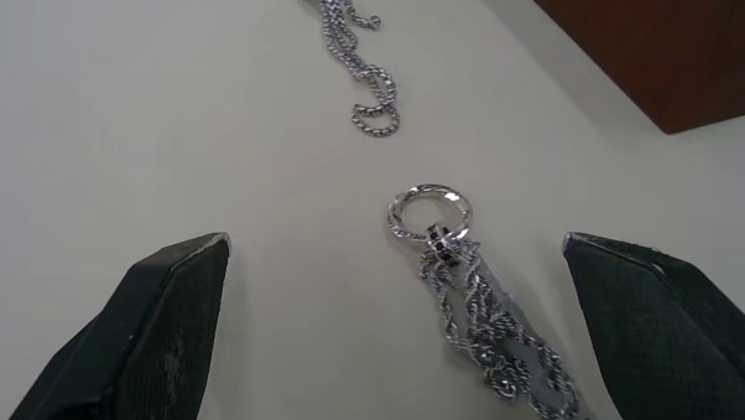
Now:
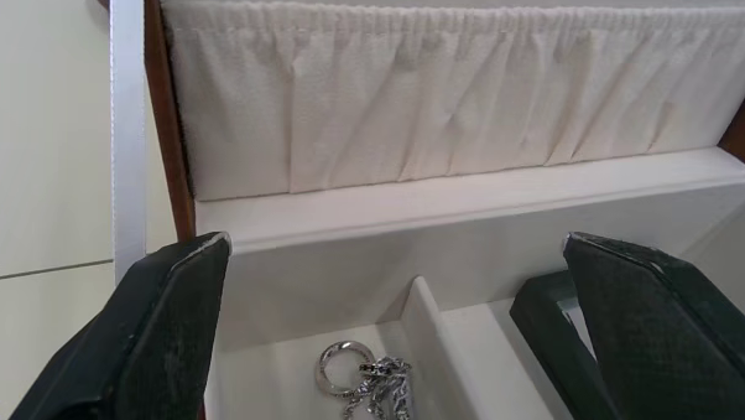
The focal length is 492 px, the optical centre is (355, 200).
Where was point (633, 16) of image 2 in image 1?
out of view
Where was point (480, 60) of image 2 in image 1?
out of view
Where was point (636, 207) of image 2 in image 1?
out of view
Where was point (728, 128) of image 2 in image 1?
out of view
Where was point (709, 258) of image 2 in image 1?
out of view
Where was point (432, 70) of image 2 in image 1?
out of view
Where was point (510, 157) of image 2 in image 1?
out of view
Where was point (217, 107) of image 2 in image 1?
out of view
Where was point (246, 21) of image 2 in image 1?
out of view
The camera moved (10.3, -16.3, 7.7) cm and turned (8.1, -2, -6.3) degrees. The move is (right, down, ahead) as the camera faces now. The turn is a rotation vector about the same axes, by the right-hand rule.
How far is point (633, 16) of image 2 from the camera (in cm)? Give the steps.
Match in image 1: out of view, so can't triangulate
Depth ≈ 16.4 cm
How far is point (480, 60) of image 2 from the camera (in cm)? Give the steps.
Match in image 1: out of view, so can't triangulate
Depth ≈ 15.5 cm
